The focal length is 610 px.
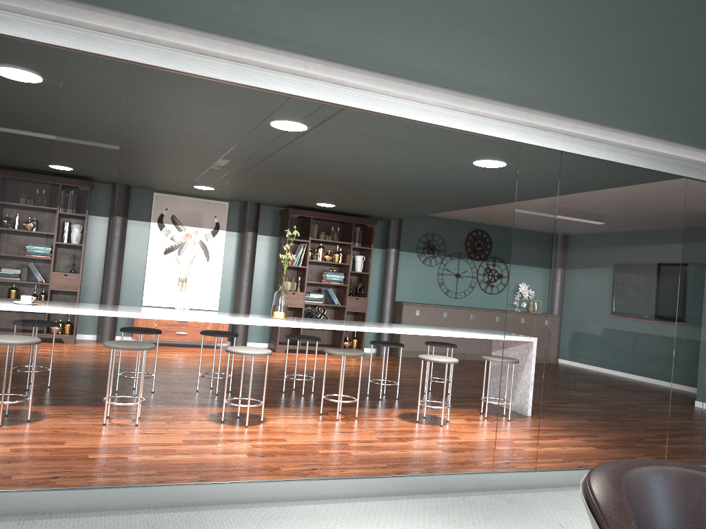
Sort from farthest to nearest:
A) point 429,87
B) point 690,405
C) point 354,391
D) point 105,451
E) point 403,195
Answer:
point 403,195
point 354,391
point 690,405
point 105,451
point 429,87

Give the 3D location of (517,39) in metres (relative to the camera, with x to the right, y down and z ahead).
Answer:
(0.64, -0.87, 2.37)

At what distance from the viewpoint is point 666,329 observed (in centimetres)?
375

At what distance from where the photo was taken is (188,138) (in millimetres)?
4732

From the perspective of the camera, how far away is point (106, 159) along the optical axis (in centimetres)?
255

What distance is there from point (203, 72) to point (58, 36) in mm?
576

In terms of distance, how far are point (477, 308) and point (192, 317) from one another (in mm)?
6159

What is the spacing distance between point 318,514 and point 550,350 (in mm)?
1569

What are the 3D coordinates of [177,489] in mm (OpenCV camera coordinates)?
(-757, 971, 2639)

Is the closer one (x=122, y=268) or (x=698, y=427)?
(x=698, y=427)

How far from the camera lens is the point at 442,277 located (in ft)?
32.3

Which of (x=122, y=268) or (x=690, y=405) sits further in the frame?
(x=122, y=268)

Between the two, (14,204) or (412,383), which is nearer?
(14,204)

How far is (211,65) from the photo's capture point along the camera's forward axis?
8.81ft

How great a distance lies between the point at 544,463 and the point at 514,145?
78.4 inches

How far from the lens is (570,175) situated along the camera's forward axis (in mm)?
3462

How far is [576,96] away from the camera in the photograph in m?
2.96

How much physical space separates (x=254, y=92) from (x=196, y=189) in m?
4.57

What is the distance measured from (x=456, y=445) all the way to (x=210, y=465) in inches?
67.6

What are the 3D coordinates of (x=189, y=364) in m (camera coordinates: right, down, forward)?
(-1.78, 1.08, 6.64)

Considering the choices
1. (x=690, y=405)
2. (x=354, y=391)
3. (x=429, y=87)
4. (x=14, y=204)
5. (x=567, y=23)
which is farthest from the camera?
(x=354, y=391)

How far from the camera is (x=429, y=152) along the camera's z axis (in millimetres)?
4450

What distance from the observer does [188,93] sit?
3505mm
